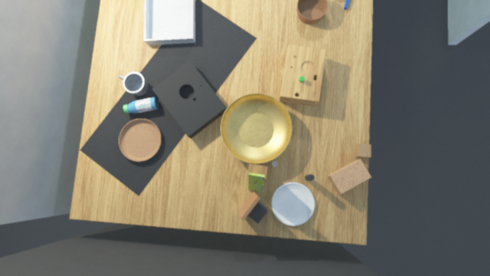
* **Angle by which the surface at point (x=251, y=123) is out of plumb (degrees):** 90°
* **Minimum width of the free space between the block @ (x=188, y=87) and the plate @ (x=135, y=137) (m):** 0.07 m
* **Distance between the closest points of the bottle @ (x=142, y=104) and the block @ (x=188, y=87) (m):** 0.01 m
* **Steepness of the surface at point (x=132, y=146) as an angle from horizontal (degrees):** 0°
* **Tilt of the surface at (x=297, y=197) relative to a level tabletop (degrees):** 0°
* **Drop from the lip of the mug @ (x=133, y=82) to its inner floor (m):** 0.06 m
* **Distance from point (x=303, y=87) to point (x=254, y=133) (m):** 0.23 m
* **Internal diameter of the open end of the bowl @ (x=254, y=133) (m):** 0.23 m
